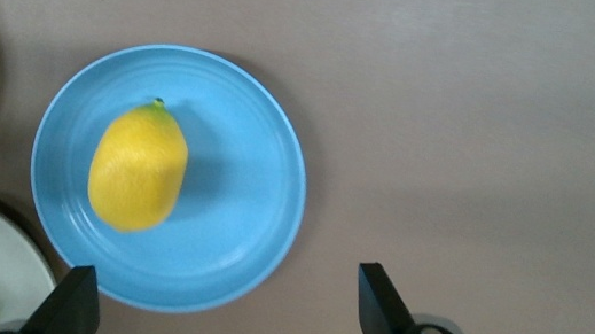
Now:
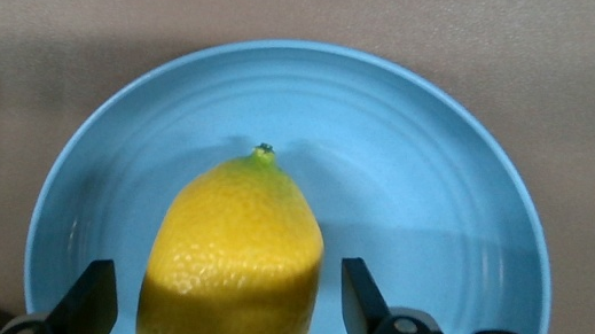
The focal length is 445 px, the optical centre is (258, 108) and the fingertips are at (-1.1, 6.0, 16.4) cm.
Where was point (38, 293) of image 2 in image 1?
[38, 181]
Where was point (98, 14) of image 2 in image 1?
[74, 26]
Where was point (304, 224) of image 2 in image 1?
[173, 135]
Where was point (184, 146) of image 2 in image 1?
[121, 101]
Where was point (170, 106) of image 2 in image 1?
[112, 78]
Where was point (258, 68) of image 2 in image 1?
[160, 59]
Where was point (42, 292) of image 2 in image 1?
[41, 181]
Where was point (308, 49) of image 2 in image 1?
[184, 50]
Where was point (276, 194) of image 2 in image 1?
[159, 120]
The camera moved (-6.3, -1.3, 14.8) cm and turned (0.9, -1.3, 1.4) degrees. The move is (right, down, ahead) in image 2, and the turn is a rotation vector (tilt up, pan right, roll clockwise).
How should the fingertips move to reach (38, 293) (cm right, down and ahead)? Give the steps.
Match in image 1: (38, 181)
Lens distortion: small
Corrected for the turn = (38, 181) rotated by (-0.9, 1.3, -1.4) degrees = (52, 193)
Shift in y = 193 - 293 = -100 px
Pixels from centre = 193 - 108 = 85 px
Depth = (focal length * move down - pixels from centre * move ahead) / shift = (445 * (-1.3) - 85 * 14.8) / (-100) = (-578.5 - 1258) / (-100) = -1836.5 / (-100) = 18.4 cm
Right of the camera = (x - centre x) * depth / focal length = (38 - 258) * 18.4 / 445 = -9.1 cm
Down from the camera = (y - centre y) * depth / focal length = (293 - 108) * 18.4 / 445 = 7.6 cm
Offset = (right, down, depth) - fingertips = (-9.1, 7.6, 18.4) - (-1.1, 6.0, 16.4) = (-8.0, 1.6, 2.0) cm
Would closing now pinch that exact spot? no
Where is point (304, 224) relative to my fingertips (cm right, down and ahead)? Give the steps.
Match in image 1: (173, 135)
Lens distortion: small
Corrected for the turn = (173, 135) rotated by (-0.9, 1.3, -1.4) degrees = (184, 144)
Shift in x = 184 - 304 = -120 px
Pixels from centre = 184 - 258 = -74 px
Depth = (focal length * move right - pixels from centre * move ahead) / shift = (445 * (-6.3) - (-74) * 14.8) / (-120) = (-2803.5 - (-1095.2)) / (-120) = -1708.3 / (-120) = 14.2 cm
Right of the camera = (x - centre x) * depth / focal length = (304 - 258) * 14.2 / 445 = 1.5 cm
Down from the camera = (y - centre y) * depth / focal length = (224 - 108) * 14.2 / 445 = 3.7 cm
Offset = (right, down, depth) - fingertips = (1.5, 3.7, 14.2) - (-1.1, 6.0, 16.4) = (2.6, -2.3, -2.2) cm
Would closing now pinch that exact spot? no
